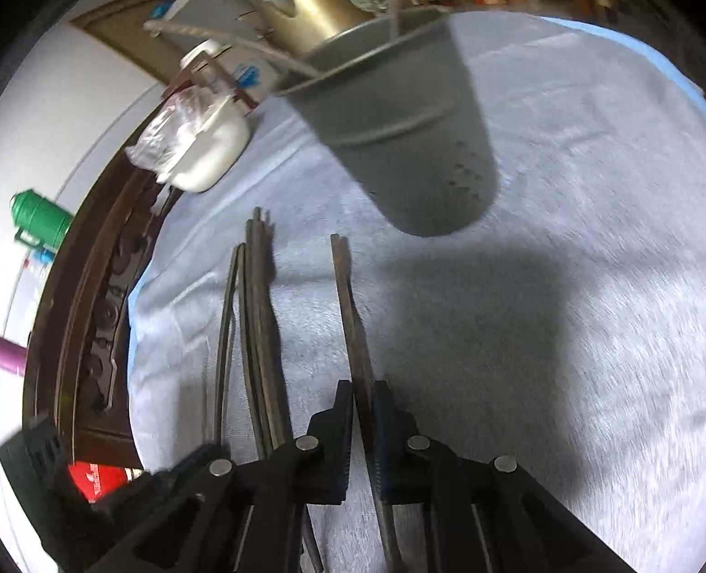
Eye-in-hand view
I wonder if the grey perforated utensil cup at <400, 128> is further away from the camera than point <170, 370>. No
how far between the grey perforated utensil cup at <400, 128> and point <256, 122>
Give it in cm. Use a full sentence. The grey perforated utensil cup at <400, 128> and point <256, 122> sit about 46.3 centimetres from each other.
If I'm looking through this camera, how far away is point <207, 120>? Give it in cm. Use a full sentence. The z-distance from the camera to point <207, 120> is 30.6 centimetres.
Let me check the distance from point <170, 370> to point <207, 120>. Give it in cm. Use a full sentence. The estimated distance from point <207, 120> to point <170, 370> is 32.9 centimetres.
